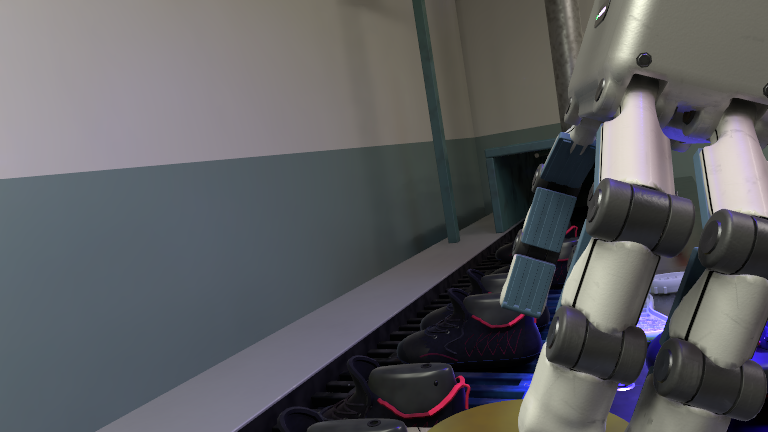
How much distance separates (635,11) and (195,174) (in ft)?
3.806

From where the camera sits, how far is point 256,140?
142.1 cm

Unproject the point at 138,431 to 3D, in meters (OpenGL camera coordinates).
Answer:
(-0.297, -0.261, -0.697)

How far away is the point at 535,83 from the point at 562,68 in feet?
2.605

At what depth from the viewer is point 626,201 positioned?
0.134m

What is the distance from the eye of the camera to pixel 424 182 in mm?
2383

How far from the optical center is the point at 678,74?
16.4cm

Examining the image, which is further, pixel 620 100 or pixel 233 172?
pixel 233 172

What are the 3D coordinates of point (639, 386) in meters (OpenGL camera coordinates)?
(0.268, -0.179, -0.604)

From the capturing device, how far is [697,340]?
140 mm

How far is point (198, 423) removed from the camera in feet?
2.272

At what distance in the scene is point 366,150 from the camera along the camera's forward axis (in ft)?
6.380

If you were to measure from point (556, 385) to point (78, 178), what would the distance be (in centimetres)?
100.9

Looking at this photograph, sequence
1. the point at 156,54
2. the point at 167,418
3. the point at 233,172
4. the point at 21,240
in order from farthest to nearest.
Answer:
the point at 233,172 → the point at 156,54 → the point at 21,240 → the point at 167,418

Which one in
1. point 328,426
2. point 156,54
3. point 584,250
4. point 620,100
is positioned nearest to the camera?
point 584,250

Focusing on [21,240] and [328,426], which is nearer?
[328,426]

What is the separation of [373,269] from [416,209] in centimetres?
45.7

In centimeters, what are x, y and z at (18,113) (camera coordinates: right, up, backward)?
(-57.0, 16.0, -89.9)

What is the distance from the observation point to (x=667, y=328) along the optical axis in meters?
0.151

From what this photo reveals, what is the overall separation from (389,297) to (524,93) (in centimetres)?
205.5

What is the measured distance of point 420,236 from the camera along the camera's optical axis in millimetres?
2285

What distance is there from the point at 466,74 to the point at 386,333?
7.535 feet

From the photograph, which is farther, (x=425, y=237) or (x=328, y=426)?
(x=425, y=237)
